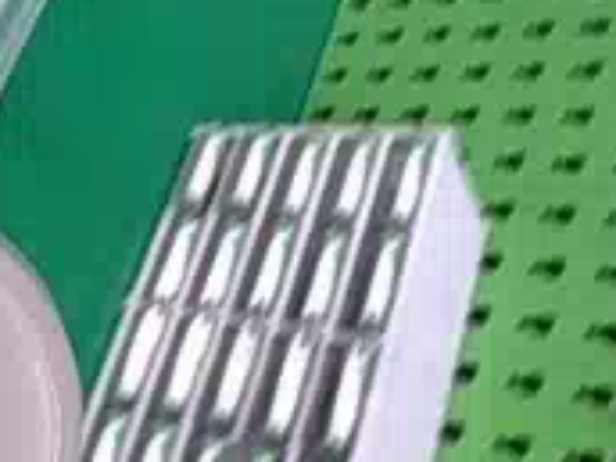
sensor-to-spot at (395, 223) distance - 53.7 cm
range to the spot at (496, 245) - 67.8 cm
depth of the spot at (531, 331) - 63.4 cm
the spot at (496, 406) observed depth - 61.2 cm
depth of the spot at (456, 213) - 59.7 cm
the spot at (180, 102) depth value - 64.8 cm
